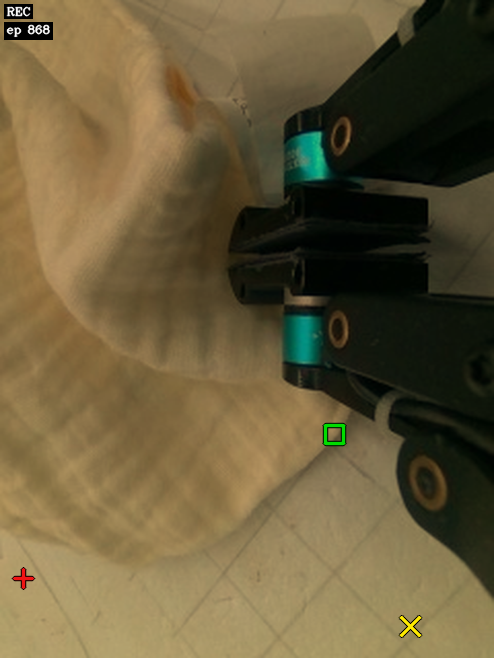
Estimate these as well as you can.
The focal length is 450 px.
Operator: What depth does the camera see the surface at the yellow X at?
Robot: The surface at the yellow X has a depth from the camera of 10.2 cm.
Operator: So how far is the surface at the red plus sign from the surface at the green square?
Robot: Measured point to point, the surface at the red plus sign and the surface at the green square are 13.2 cm apart.
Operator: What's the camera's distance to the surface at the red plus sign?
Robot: From the lens, the surface at the red plus sign is about 16.0 cm away.
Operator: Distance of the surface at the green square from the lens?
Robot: In camera coordinates, the surface at the green square has a depth of 9.8 cm.
